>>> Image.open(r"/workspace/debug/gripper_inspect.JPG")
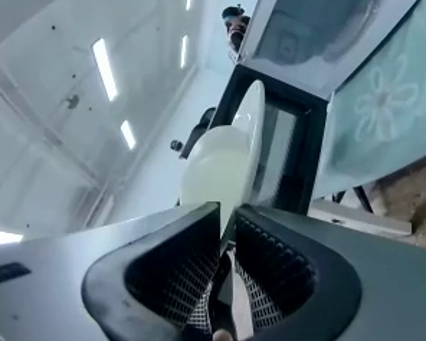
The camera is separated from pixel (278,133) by 44.1 cm.
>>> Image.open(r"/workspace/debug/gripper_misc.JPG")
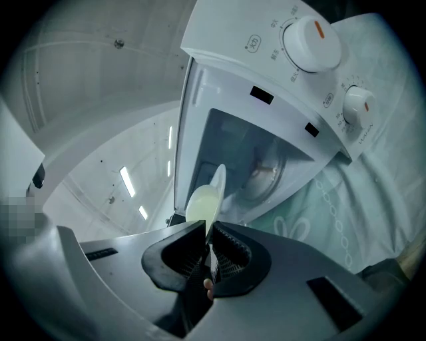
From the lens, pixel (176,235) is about 6.8 cm away.
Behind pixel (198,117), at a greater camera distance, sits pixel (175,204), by 16.3 cm.
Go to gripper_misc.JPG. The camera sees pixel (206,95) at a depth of 8.4 cm.
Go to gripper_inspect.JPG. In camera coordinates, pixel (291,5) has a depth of 28.2 cm.
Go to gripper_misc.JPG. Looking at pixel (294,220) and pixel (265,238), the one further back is pixel (294,220).
